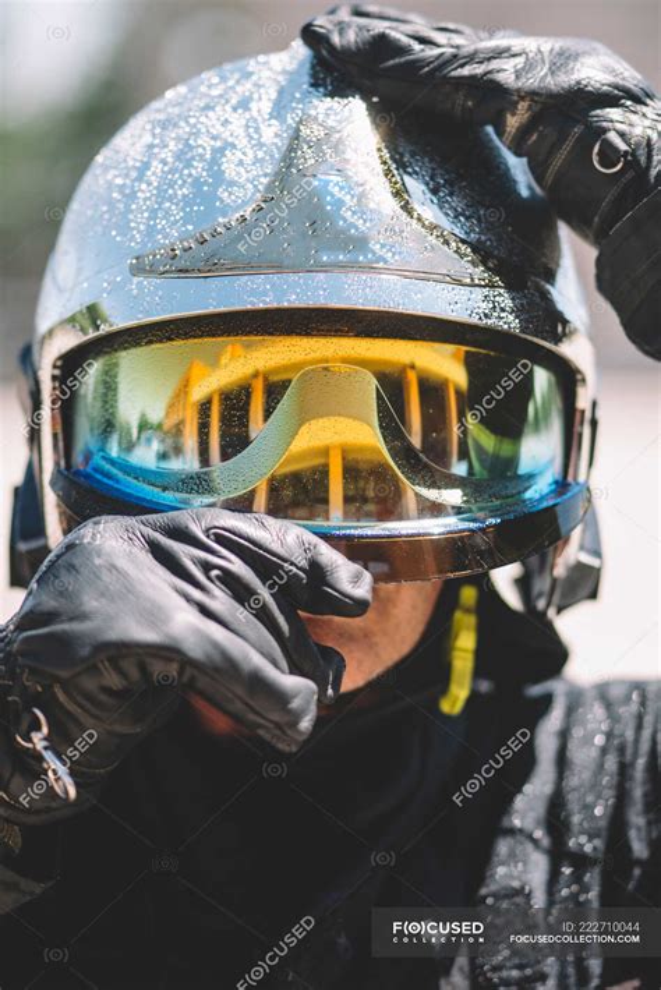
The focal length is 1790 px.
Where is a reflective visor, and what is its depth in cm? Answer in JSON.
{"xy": [321, 431], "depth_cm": 77.7}
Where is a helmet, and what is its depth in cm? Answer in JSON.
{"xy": [315, 331], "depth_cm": 78.6}
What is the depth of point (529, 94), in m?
0.82
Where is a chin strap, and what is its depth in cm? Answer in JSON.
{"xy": [462, 651], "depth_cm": 88.6}
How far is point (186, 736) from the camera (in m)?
0.85
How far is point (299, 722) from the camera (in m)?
0.67
